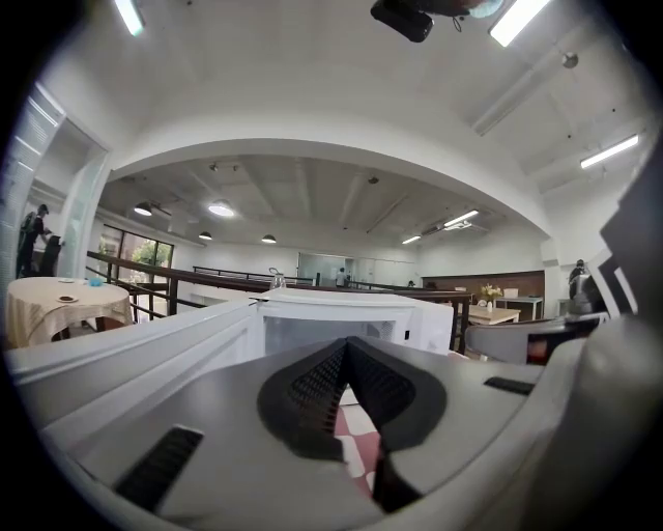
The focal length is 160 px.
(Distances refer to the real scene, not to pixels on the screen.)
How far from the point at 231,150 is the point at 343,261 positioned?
3.52 m

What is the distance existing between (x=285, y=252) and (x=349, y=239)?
70.53 inches

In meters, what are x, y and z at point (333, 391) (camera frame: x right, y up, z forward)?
(-0.005, -0.083, 0.085)

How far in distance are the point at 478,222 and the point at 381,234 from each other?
2.58 m

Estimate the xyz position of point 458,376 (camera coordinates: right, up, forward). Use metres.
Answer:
(0.049, -0.048, 0.048)

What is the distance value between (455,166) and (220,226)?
5.34 m

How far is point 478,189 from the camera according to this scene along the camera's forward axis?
125.3 cm

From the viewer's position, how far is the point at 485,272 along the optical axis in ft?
10.25

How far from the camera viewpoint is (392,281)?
4.36m

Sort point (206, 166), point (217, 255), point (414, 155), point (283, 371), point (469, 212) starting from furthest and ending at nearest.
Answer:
point (217, 255)
point (469, 212)
point (206, 166)
point (414, 155)
point (283, 371)

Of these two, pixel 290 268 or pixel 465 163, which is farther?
pixel 290 268

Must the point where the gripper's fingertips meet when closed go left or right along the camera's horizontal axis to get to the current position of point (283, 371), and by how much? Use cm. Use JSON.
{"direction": "left", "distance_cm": 3.5}

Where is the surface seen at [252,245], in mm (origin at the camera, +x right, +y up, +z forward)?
(-2448, 490, 3995)

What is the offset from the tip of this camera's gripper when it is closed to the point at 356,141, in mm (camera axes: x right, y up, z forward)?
(120, 1042, 984)

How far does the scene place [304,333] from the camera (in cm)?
50.1

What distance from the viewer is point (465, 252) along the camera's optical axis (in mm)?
3577

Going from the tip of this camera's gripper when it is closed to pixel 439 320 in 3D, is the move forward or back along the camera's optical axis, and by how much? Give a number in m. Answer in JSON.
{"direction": "forward", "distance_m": 0.190}

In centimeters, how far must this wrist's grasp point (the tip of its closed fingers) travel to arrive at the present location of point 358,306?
20.3

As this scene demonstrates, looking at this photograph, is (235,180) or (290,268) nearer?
(235,180)

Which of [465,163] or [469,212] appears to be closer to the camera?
[465,163]

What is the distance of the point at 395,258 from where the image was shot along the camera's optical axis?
442.6 cm

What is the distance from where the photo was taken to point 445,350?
0.30m

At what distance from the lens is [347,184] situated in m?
2.79

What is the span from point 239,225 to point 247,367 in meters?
4.94

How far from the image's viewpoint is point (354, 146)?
1089 mm

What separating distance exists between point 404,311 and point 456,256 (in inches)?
180.70

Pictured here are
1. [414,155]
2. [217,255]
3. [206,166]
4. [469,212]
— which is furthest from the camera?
[217,255]
